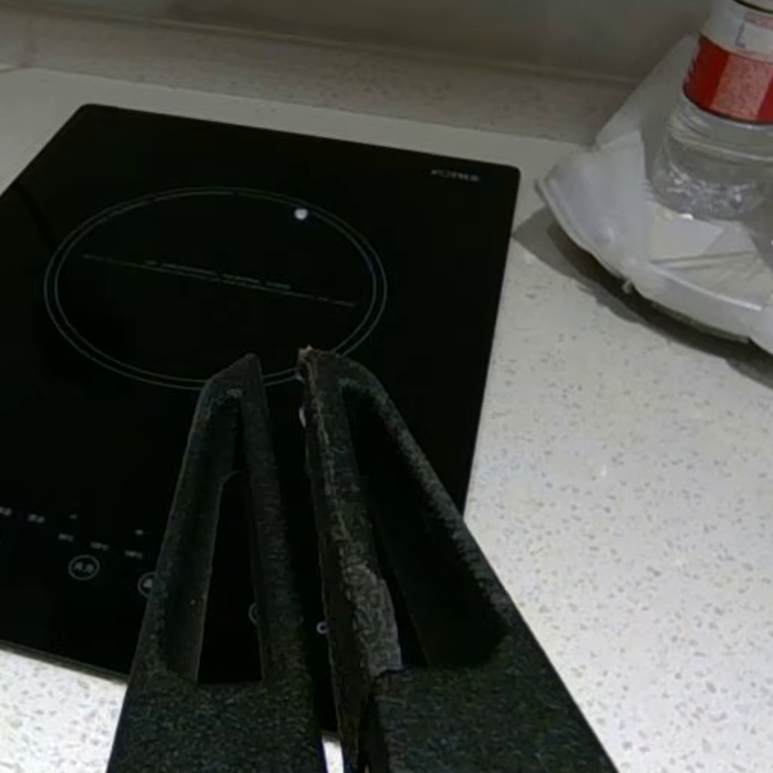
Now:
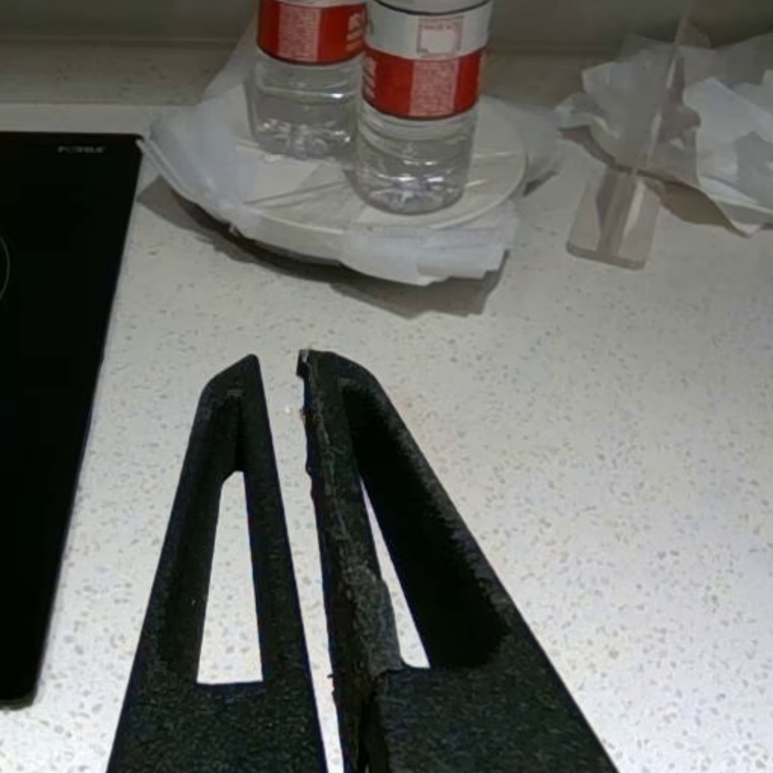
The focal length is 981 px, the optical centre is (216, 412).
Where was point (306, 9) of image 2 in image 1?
[759, 64]
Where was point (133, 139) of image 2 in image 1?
[511, 172]
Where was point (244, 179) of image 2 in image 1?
[645, 234]
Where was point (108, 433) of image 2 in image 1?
[489, 482]
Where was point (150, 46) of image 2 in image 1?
[537, 76]
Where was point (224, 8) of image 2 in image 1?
[627, 45]
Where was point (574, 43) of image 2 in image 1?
out of view
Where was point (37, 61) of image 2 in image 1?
[415, 77]
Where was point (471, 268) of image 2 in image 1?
out of view
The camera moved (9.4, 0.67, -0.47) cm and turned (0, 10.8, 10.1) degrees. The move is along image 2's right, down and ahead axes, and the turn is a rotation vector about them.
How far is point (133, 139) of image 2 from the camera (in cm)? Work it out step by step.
In image 1: (511, 172)
Lens distortion: small
Corrected for the turn = (511, 172) rotated by (0, -10.8, -10.1) degrees = (275, 150)
Shift in x = 275 - 133 = 142 px
Pixels from centre = 275 - 216 = 59 px
Depth = (focal length * move right - pixels from centre * move ahead) / shift = (981 * 9.4 - 59 * (-0.47)) / 142 = (9221.4 - (-27.73)) / 142 = 9249.13 / 142 = 65.1 cm
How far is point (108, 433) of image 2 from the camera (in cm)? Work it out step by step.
In image 1: (489, 482)
Lens distortion: small
Corrected for the turn = (489, 482) rotated by (0, -10.8, -10.1) degrees = (306, 448)
Shift in x = 306 - 108 = 198 px
Pixels from centre = 306 - 216 = 90 px
Depth = (focal length * move right - pixels from centre * move ahead) / shift = (981 * 9.4 - 90 * (-0.47)) / 198 = (9221.4 - (-42.3)) / 198 = 9263.7 / 198 = 46.8 cm
